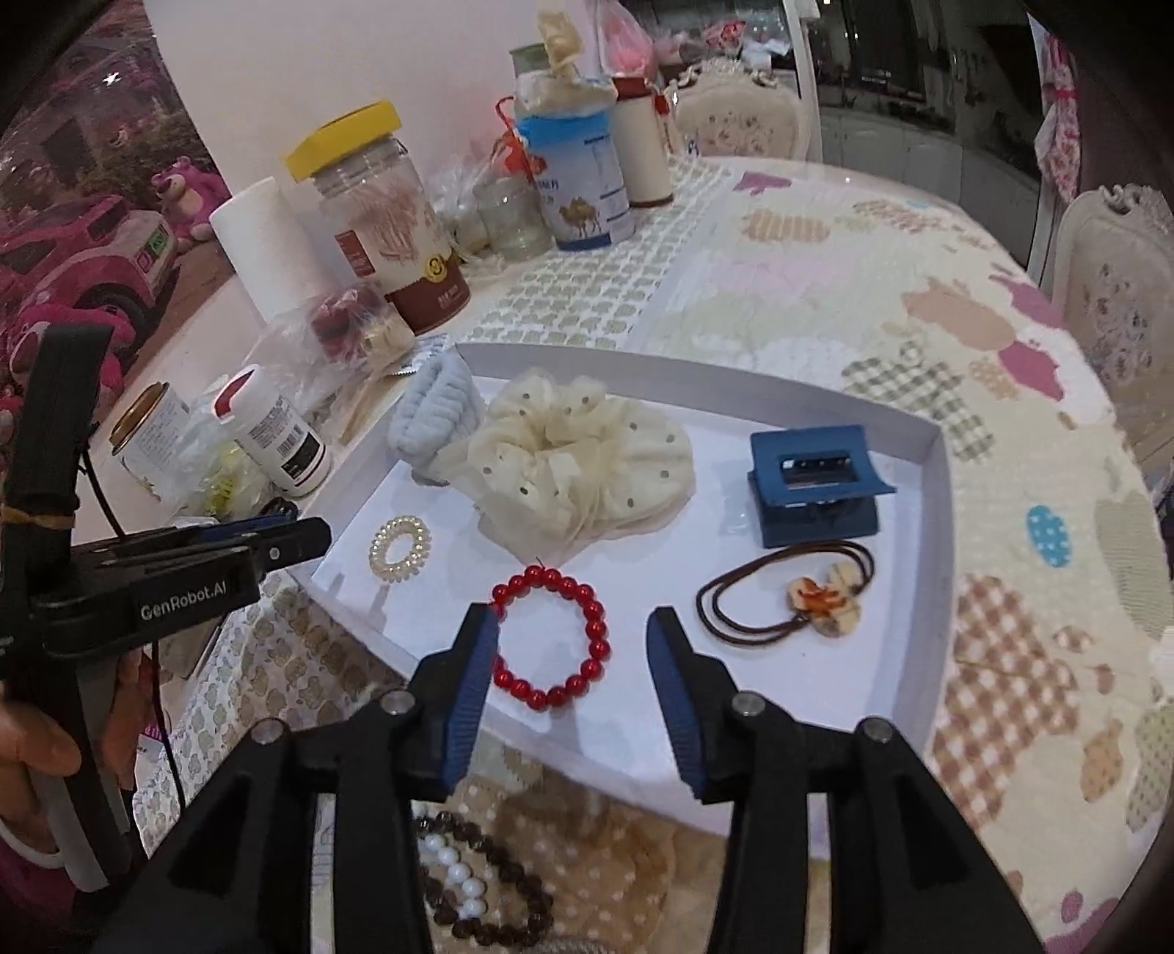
**Which direction, left or right in the image, do you nudge the cream scrunchie at (580,456) to move it farther from the charm at (800,599)?
a: left b: right**
a

**If someone pokes the right side of the charm at (800,599) from the camera's perspective, does it slide farther or closer with respect to the cream scrunchie at (580,456)?
a: closer b: farther**
a

